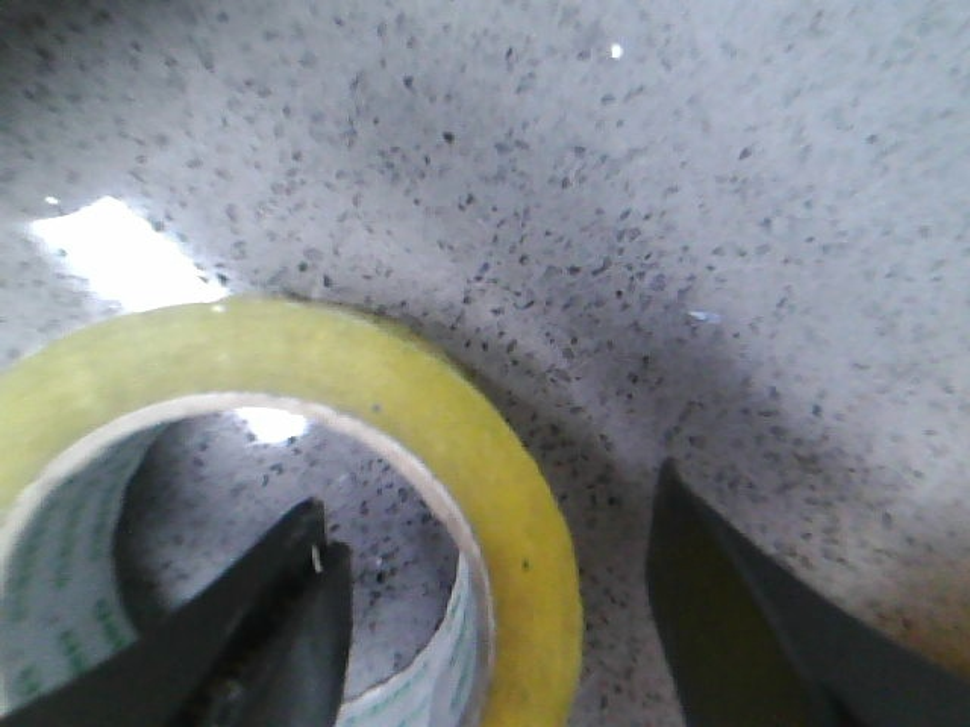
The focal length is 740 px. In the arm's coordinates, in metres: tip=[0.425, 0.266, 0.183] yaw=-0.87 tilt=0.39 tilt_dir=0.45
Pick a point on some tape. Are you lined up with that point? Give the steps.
Tape: pixel (85, 405)
Where the gripper would land: (496, 544)
Offset right in the image ≈ -0.062 m
Offset up in the image ≈ 0.025 m
Image right, in the arm's axes = (cos(yaw), sin(yaw)) = (cos(-0.87), sin(-0.87)) = (0.645, -0.764)
Image up, in the arm's axes = (-sin(yaw), cos(yaw)) = (0.764, 0.645)
Move = offset right × image right + offset up × image up = -0.062 × (0.645, -0.764) + 0.025 × (0.764, 0.645) = (-0.021, 0.063) m
Target = tip + move = (0.425, 0.266) + (-0.021, 0.063) = (0.404, 0.329) m
Distance to move = √((-0.021)² + 0.063²) = 0.066 m
Lined up (within 0.02 m)? 0.066 ≥ 0.02, so no
